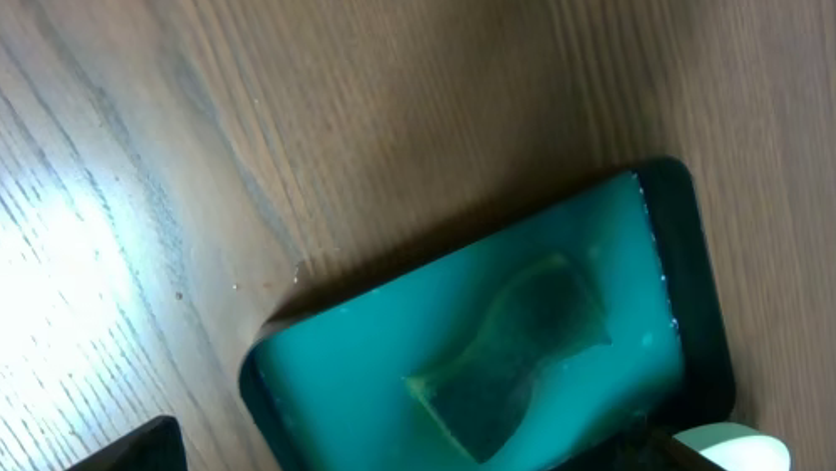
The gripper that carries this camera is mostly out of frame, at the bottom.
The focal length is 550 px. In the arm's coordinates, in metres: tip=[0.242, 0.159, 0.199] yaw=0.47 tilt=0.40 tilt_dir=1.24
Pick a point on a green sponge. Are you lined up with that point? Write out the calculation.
Green sponge: pixel (543, 320)
Where the gripper would land: (285, 248)
Offset right in the picture ≈ 0.142 m
Offset up in the picture ≈ -0.042 m
Picture right, in the arm's axes = (cos(yaw), sin(yaw)) = (cos(0.47), sin(0.47)) = (0.892, 0.453)
Picture up, in the arm's axes = (-sin(yaw), cos(yaw)) = (-0.453, 0.892)
Move = offset right × picture right + offset up × picture up = 0.142 × (0.892, 0.453) + (-0.042) × (-0.453, 0.892) = (0.146, 0.027) m
Target = tip + move = (0.242, 0.159) + (0.146, 0.027) = (0.388, 0.186) m
Length of the move = √(0.146² + 0.027²) = 0.148 m
Lined up (within 0.02 m)? 0.148 ≥ 0.02, so no
